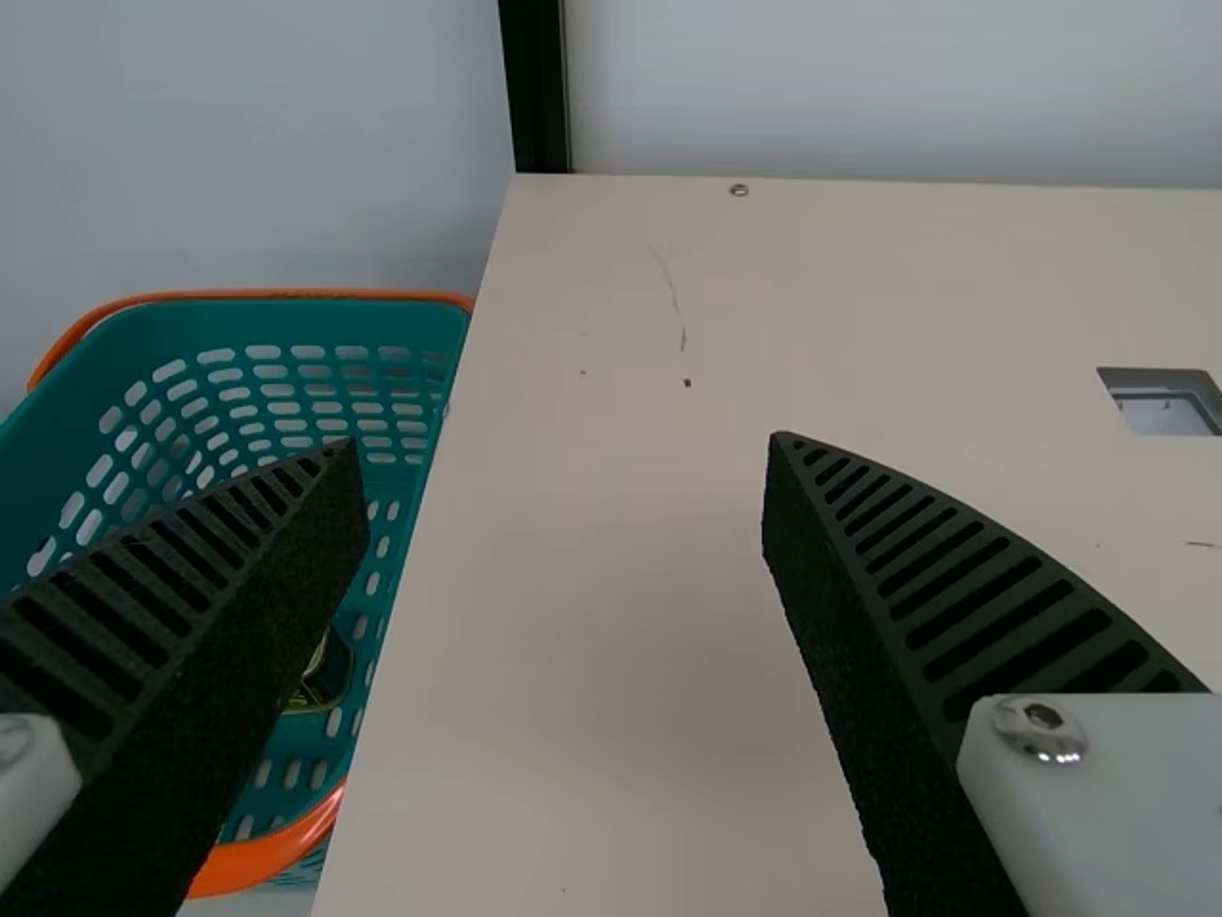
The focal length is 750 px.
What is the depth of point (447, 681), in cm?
29.7
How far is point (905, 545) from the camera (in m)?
0.099
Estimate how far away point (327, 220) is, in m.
0.627
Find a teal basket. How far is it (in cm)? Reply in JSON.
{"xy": [180, 396], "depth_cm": 55.6}
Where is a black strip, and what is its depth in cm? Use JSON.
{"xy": [537, 81], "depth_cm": 50.0}
